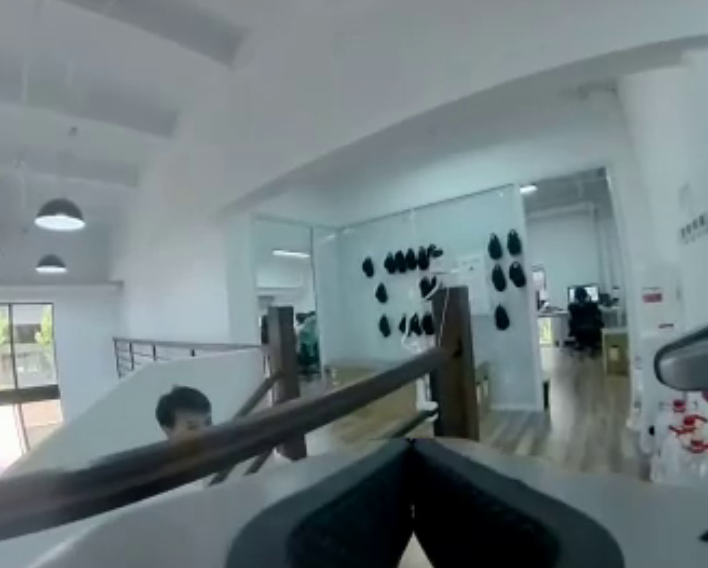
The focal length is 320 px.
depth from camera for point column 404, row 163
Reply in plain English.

Close to 3.76 m.

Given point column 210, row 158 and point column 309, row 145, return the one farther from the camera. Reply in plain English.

The more distant is point column 210, row 158.

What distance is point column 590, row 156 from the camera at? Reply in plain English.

Roughly 2.45 m.

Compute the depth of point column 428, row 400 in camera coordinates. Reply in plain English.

1.26 m or so.

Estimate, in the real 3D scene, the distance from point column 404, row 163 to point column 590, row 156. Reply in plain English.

roughly 2.08 m

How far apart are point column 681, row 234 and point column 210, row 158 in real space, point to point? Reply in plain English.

Estimated: 3.77 m.

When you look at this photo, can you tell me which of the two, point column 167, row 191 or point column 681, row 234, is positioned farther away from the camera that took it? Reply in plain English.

Probably point column 167, row 191.

